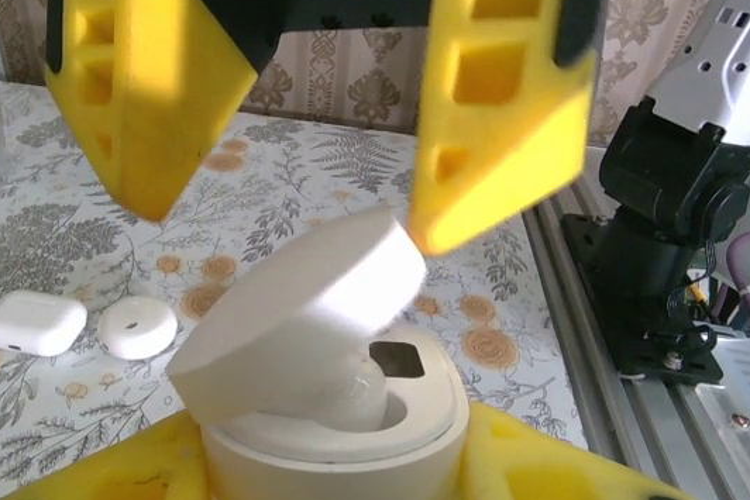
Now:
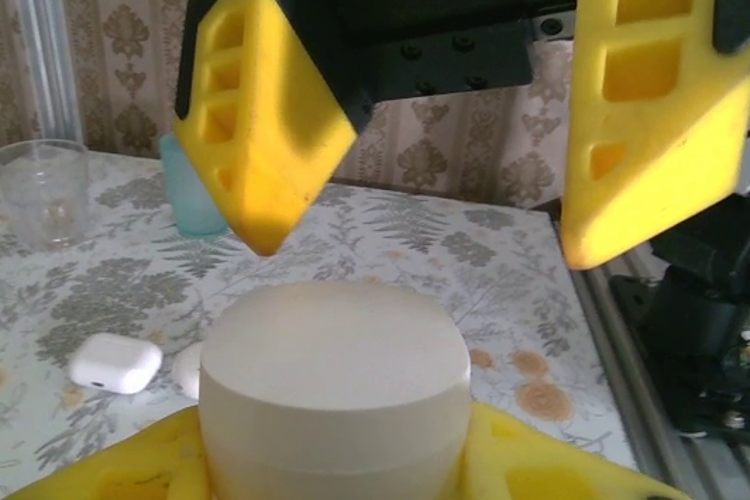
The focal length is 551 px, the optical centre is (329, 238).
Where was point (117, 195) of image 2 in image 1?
[42, 132]
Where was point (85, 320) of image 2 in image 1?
[3, 275]
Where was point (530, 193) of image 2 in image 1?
hidden
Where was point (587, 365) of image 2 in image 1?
[534, 308]
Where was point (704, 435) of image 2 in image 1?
[643, 377]
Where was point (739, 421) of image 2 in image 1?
[678, 362]
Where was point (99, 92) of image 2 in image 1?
[17, 15]
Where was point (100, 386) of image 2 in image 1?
[18, 349]
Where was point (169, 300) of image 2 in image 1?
[98, 250]
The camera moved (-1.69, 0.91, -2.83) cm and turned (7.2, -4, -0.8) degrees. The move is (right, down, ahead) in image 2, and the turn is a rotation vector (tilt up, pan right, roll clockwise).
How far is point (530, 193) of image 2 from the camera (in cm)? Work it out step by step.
Match in image 1: hidden, so can't triangulate
Estimated depth ≈ 74.0 cm
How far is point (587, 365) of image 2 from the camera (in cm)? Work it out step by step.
Match in image 1: (534, 308)
Lens distortion: small
Corrected for the turn = (534, 308) rotated by (-7.2, 4, 0.8) degrees = (583, 386)
Parallax in y = 386 − 365 = 21 px
Pixels from centre = 386 − 238 = 148 px
Depth = (focal length × move down − pixels from centre × move ahead) / parallax = (551 × 0.91 − 148 × (-2.83)) / 21 = (501.41 − (-418.84)) / 21 = 920.25 / 21 = 43.8 cm
